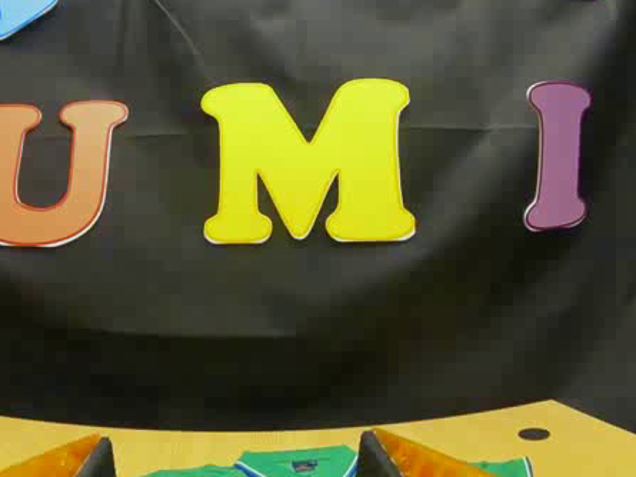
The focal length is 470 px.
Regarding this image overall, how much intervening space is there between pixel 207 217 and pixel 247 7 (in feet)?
1.428

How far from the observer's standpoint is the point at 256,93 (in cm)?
71.8

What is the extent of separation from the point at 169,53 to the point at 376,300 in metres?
0.588

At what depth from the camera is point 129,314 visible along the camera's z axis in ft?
2.189

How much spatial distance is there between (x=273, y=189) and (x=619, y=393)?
803mm

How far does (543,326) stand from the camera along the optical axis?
2.475ft

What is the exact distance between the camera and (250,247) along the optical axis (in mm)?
710

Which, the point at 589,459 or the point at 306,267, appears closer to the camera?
the point at 589,459

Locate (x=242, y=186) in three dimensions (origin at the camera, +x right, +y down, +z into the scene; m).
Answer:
(-0.118, -0.094, 0.709)

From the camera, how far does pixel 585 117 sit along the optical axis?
0.723 m

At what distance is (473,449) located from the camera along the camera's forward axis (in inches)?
21.96

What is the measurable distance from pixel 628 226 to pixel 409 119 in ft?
1.542

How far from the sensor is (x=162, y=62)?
698mm

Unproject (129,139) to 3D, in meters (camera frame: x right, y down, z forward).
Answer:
(-0.304, -0.186, 0.685)

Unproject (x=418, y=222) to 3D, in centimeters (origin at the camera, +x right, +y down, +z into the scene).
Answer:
(16.5, -3.0, 73.6)

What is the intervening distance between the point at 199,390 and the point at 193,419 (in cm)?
6.2

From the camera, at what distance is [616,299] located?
0.718 meters

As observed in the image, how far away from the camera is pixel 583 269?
0.744m

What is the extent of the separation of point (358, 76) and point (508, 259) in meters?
0.435
